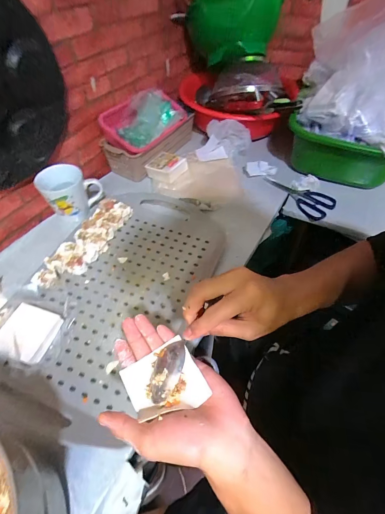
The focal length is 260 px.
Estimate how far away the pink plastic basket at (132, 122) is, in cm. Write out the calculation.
Opposite edges: (108, 144), (178, 104)
Real span across the line of sight ≈ 19.5 cm
Span in pixels = √((178 − 108)² + (144 − 104)²) = 81 px
Distance = focal length × real span / span in pixels = 260 × 19.5 / 81 = 62.6 cm
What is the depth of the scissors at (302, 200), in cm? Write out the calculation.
Opposite edges: (264, 180), (336, 201)
Real span across the line of sight ≈ 18.0 cm
Span in pixels = √((336 − 264)² + (201 − 180)²) = 75 px
Distance = focal length × real span / span in pixels = 260 × 18.0 / 75 = 62.4 cm
